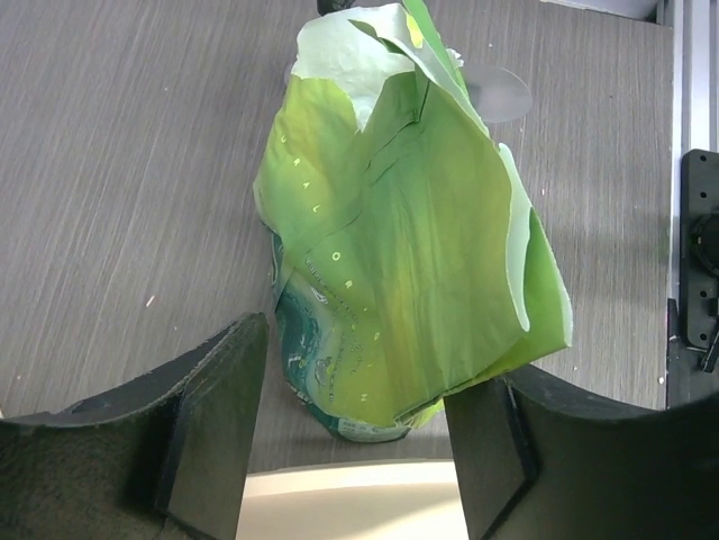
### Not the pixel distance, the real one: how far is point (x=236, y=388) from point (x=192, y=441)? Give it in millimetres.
30

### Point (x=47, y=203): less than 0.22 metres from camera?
no

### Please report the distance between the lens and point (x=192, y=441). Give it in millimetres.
83

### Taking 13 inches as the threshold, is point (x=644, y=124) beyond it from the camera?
yes

